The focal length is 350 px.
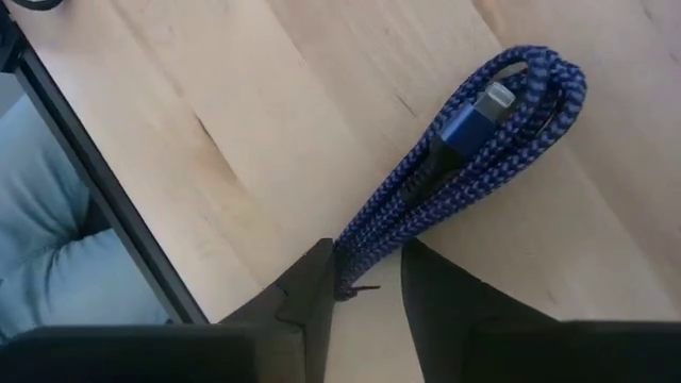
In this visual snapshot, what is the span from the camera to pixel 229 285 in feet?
0.37

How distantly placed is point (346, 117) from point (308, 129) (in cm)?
1.1

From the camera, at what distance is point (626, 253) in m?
0.07

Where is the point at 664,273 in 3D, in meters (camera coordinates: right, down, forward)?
(0.070, 0.017, 0.073)

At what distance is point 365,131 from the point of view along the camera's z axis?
88 mm

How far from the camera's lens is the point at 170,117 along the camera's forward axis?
4.23 inches

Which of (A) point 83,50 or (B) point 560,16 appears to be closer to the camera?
(B) point 560,16

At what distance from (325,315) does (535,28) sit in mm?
75

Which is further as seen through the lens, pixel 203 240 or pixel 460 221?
pixel 203 240

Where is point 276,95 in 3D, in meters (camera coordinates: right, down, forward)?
(-0.017, -0.027, 0.094)

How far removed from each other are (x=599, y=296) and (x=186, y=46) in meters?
0.12

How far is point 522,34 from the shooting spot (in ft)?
0.24

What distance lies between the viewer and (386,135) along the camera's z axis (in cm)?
8.6

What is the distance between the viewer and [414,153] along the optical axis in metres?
0.08

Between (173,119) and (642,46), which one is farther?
(173,119)

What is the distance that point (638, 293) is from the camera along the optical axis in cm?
7.5

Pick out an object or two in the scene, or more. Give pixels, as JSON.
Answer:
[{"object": "coiled blue braided USB cable", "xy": [467, 182]}]
